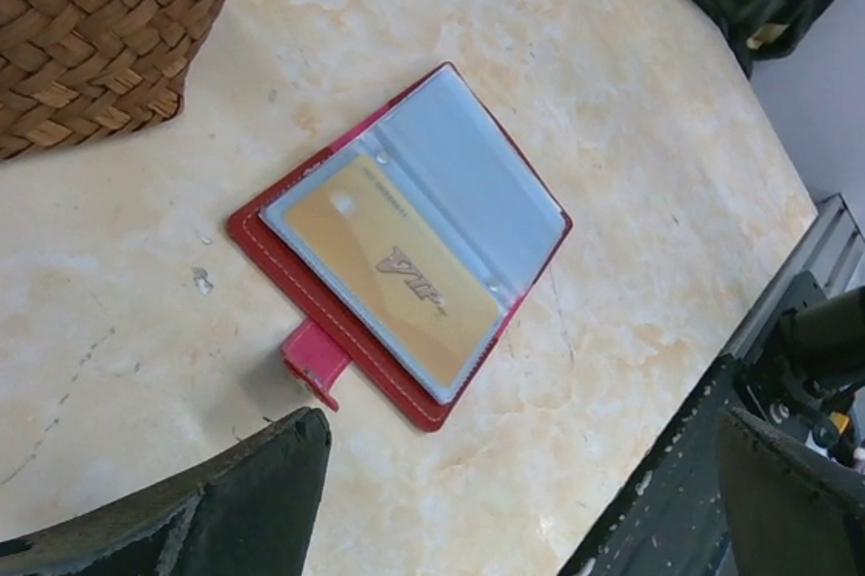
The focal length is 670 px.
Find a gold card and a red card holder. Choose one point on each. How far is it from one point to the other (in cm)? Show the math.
Gold card: pixel (356, 222), depth ≈ 24.8 cm
Red card holder: pixel (333, 339), depth ≈ 23.4 cm
Offset in the image plane ≈ 4.4 cm
Depth offset = 24.8 - 23.4 = 1.4 cm
Distance = √(offset in the image plane² + depth offset²) = √(4.4² + 1.4²) = 4.6 cm
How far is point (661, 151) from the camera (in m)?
0.466
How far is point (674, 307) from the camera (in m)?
0.409
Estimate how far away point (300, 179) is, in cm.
23.9
